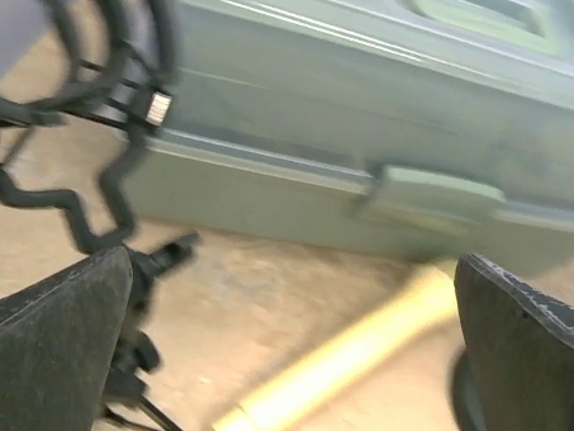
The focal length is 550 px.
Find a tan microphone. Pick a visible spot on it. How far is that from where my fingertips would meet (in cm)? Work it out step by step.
Where the fingertips would meet: pixel (291, 261), depth ≈ 14.8 cm
Tan microphone: pixel (345, 365), depth ≈ 37.1 cm
Forward = object depth - fingertip depth = 37.1 - 14.8 = 22.3 cm
Right of the fingertips ≈ 2.5 cm
Down from the fingertips ≈ 10.8 cm
Straight-line distance = √(forward² + right² + down²) = √(22.3² + 2.5² + 10.8²) = 24.9 cm
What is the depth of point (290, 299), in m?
0.417
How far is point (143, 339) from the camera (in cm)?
28.0
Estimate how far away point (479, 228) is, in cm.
41.5
